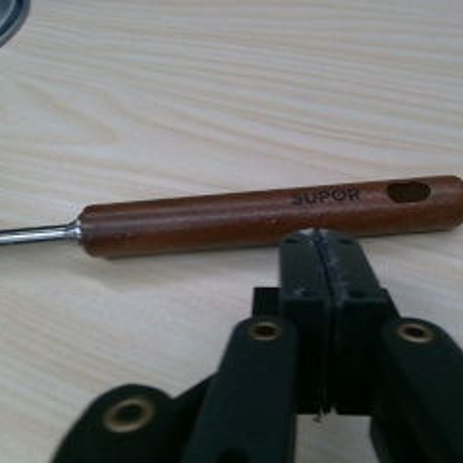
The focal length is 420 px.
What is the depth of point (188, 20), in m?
0.228
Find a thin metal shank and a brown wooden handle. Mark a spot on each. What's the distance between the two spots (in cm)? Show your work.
Thin metal shank: at (58, 232), depth: about 13.6 cm
Brown wooden handle: at (411, 205), depth: about 13.1 cm
Difference across the image: about 11.3 cm
Depth difference = 13.6 - 13.1 = 0.5 cm
Straight-line distance = sqrt(difference across the image^2 + depth difference^2) = sqrt(11.3^2 + 0.5^2) = 11.3 cm
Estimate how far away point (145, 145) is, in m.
0.173
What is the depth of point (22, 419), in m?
0.114
